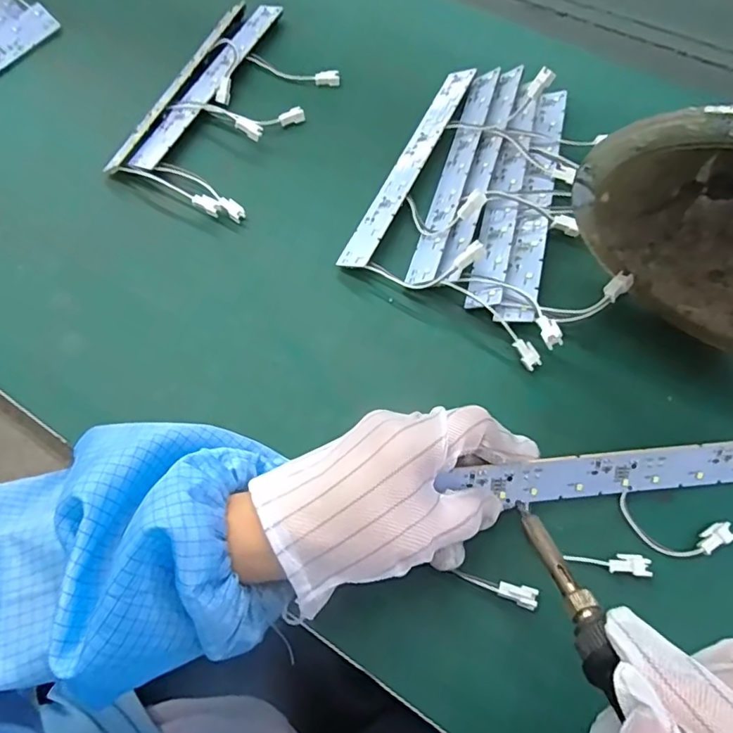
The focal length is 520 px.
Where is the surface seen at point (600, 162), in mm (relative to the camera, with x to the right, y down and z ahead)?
(106, -92, 235)

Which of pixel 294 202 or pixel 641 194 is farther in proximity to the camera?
pixel 294 202

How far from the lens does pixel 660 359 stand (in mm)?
322

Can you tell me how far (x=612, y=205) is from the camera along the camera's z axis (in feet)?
0.901

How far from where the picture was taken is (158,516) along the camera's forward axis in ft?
0.672

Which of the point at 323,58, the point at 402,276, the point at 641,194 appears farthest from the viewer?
the point at 323,58

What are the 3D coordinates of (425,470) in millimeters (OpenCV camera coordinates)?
(26, 47, 232)

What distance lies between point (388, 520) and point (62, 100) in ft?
1.463

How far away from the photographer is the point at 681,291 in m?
0.306

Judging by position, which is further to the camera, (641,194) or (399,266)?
(399,266)

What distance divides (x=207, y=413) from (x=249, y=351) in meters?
0.047

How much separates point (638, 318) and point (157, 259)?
1.054ft

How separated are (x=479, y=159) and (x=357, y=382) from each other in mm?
182

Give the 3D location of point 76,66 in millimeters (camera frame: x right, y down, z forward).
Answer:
(-250, -259, 449)

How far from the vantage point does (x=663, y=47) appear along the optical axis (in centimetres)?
42.0

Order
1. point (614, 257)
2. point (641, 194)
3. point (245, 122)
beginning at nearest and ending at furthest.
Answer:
1. point (641, 194)
2. point (614, 257)
3. point (245, 122)

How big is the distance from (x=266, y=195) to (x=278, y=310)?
9.5 centimetres

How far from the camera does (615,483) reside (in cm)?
27.1

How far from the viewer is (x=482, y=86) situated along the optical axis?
0.394 meters

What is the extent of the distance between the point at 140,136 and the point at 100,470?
27.8 cm

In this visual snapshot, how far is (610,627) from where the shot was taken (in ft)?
0.601

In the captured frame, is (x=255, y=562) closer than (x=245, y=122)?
Yes

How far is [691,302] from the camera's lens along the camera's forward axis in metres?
0.305
